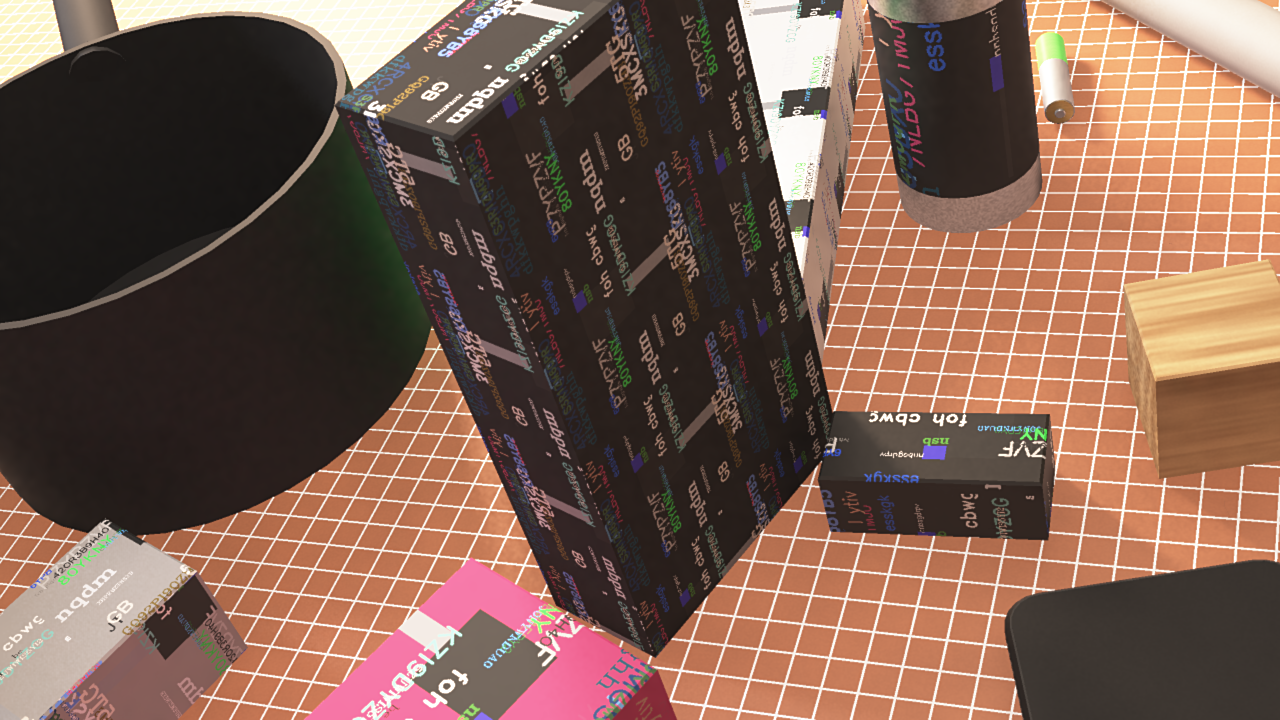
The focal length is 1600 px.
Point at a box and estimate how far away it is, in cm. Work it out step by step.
Position in the image: (939, 474)
Endpoints: (820, 468), (1054, 477)
Size in the image = sqrt((1054 - 820)^2 + (477 - 468)^2) = 234 px
Physical size: about 6.3 cm
Distance from the camera = focal length * physical size / size in the image = 1600 * 6.3 / 234 = 43.1 cm
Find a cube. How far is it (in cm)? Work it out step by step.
Position in the image: (1207, 367)
Endpoints: (1195, 272), (1225, 468)
Size in the image = sqrt((1225 - 1195)^2 + (468 - 272)^2) = 198 px
Physical size: about 5.4 cm
Distance from the camera = focal length * physical size / size in the image = 1600 * 5.4 / 198 = 43.6 cm
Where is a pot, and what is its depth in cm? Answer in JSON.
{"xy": [218, 329], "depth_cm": 48.1}
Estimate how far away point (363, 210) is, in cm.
51.8
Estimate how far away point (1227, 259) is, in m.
0.499
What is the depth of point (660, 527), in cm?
42.2
